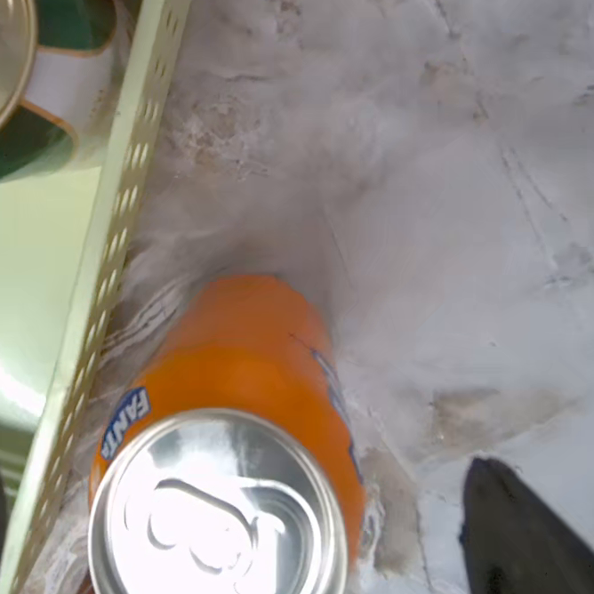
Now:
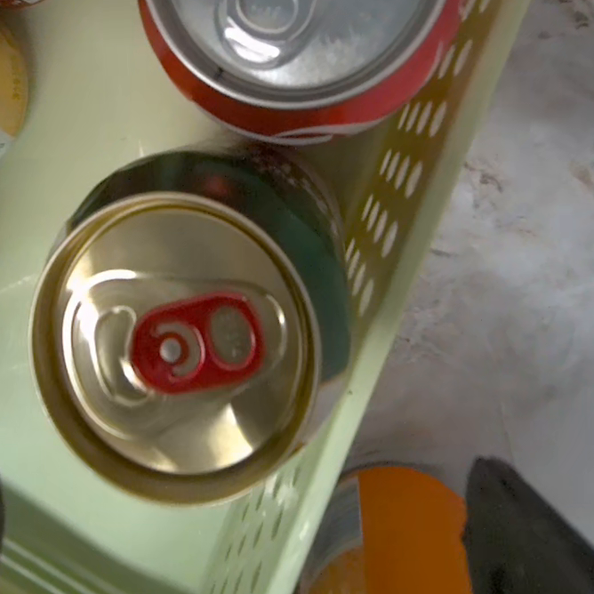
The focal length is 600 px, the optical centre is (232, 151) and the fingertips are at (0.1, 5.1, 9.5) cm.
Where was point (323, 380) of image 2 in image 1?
[45, 41]
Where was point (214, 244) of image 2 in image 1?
out of view
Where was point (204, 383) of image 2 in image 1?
out of view
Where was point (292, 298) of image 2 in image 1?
out of view
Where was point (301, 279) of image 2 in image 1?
out of view
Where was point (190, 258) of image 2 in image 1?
out of view
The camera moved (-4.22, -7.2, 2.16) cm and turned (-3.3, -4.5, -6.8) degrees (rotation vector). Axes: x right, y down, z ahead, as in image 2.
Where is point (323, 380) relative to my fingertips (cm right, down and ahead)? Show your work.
In image 1: (45, 41)
Lens distortion: small
Without the rotation = (45, 41) rotated by (3.3, 4.5, 6.8) degrees = (110, -11)
Parallax in y = -11 - 380 = -391 px
Pixels from centre = -11 - 151 = -162 px
Depth = (focal length · move down - pixels from centre · move ahead) / parallax = (600 · (-7.2) - (-162) · 2.16) / (-391) = (-4320 - (-349.92)) / (-391) = -3970.08 / (-391) = 10.2 cm
Right of the camera ≈ 1.5 cm
Down from the camera ≈ 3.6 cm
Offset = (right, down, depth) - fingertips = (1.5, 3.6, 10.2) - (0.1, 5.1, 9.5) = (1.4, -1.5, 0.7) cm
Between the fingers? maybe
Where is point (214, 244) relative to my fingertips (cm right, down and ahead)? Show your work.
In image 1: out of view, so can't triangulate
Depth ≈ 10.9 cm
Right of the camera = (x - centre x) · depth / focal length = (214 - 232) · 10.9 / 600 = -0.3 cm
Down from the camera = (y - centre y) · depth / focal length = (244 - 151) · 10.9 / 600 = 1.7 cm
Offset = (right, down, depth) - fingertips = (-0.3, 1.7, 10.9) - (0.1, 5.1, 9.5) = (-0.4, -3.4, 1.4) cm
Between the fingers? no
